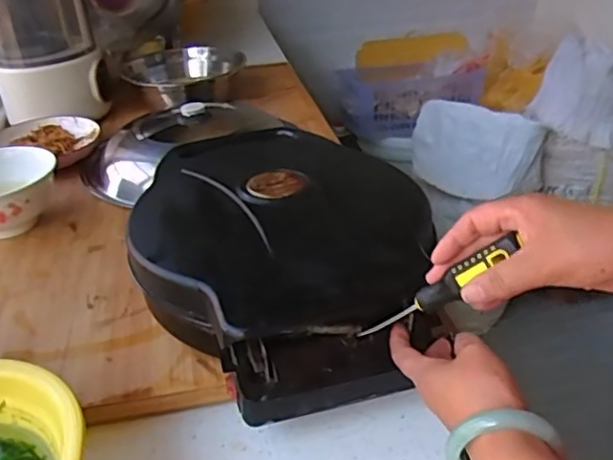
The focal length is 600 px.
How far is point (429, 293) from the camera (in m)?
0.429
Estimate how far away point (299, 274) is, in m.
0.564
